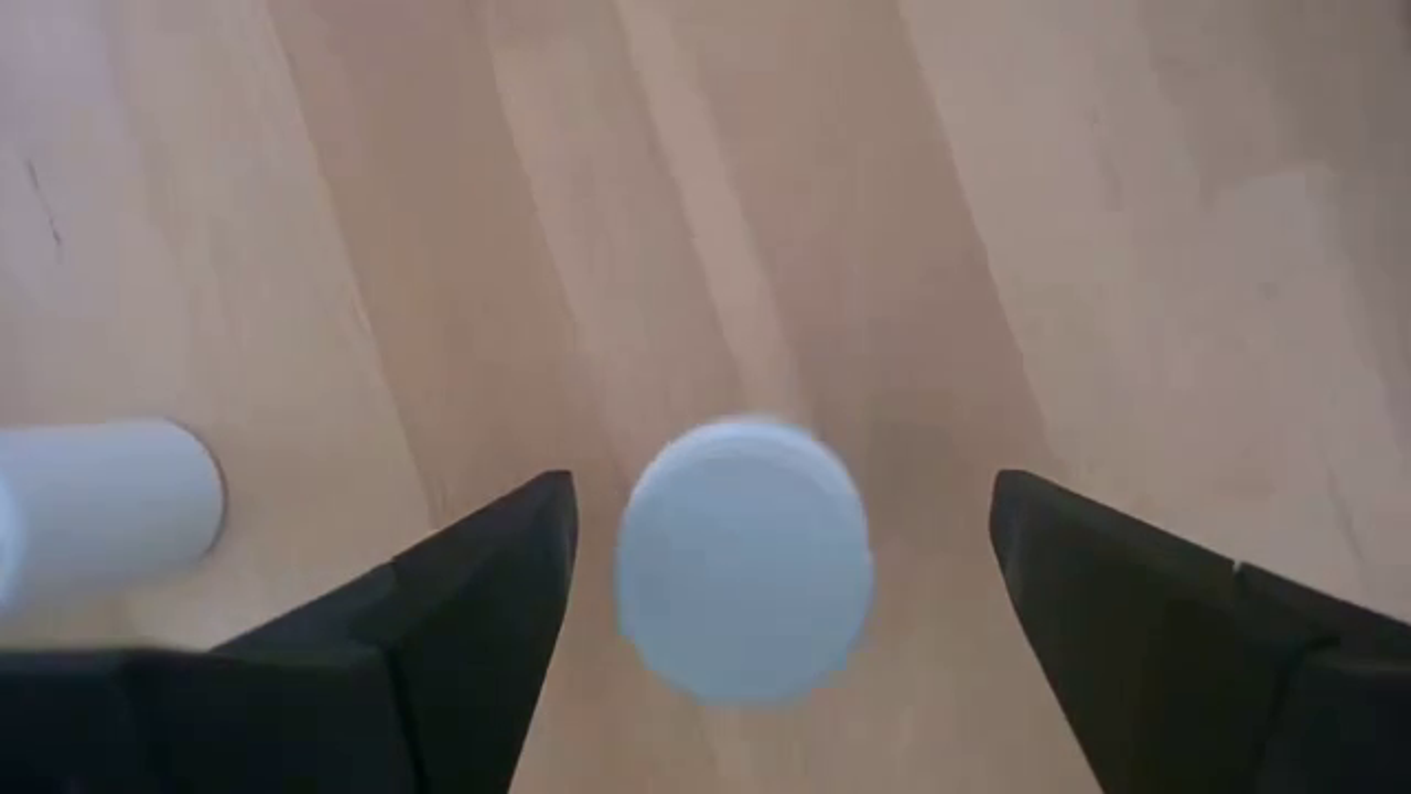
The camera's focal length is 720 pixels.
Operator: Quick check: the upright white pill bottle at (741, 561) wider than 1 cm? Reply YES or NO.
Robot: YES
